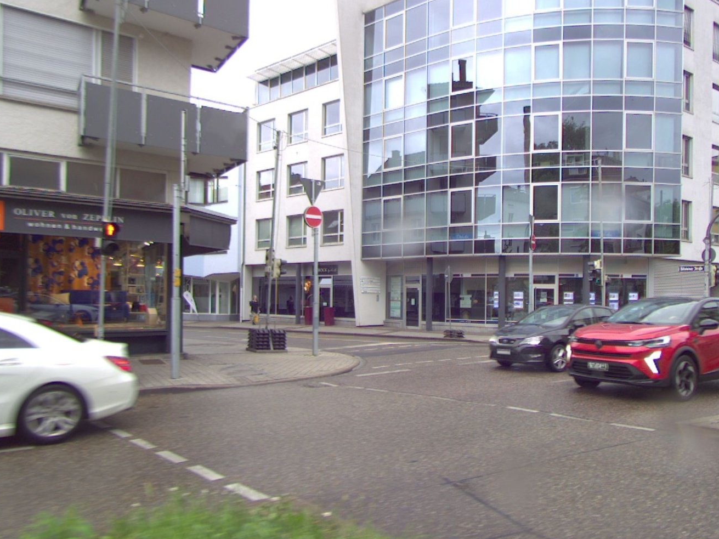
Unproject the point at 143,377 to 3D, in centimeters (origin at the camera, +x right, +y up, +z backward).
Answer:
(-252, -121, -630)

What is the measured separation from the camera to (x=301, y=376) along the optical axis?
36.3 feet

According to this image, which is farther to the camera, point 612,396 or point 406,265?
point 406,265

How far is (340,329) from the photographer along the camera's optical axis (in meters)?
26.7

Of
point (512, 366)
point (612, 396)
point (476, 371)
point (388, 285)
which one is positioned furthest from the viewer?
point (388, 285)

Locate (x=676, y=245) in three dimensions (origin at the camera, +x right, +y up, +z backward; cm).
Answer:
(1513, 108, -2566)

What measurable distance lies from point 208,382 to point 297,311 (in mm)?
22416

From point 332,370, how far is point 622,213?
1971cm

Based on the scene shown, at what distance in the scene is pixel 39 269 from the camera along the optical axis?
13806 millimetres

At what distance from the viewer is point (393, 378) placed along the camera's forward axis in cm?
1038

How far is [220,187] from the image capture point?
123ft

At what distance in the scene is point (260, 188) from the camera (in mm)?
34862

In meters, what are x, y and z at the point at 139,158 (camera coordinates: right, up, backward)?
(-5.07, 2.45, -12.61)

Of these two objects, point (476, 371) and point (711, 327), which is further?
point (476, 371)

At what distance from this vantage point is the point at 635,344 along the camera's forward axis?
8165mm

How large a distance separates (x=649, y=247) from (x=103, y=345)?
77.0 feet

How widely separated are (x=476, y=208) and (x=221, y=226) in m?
15.4

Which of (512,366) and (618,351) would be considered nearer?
(618,351)

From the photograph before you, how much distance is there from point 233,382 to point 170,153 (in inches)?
230

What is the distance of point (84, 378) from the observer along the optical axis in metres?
5.85

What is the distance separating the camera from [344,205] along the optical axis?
29763 mm

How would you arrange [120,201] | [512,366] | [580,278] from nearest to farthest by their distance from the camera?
[120,201] → [512,366] → [580,278]

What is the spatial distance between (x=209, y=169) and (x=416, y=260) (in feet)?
50.3
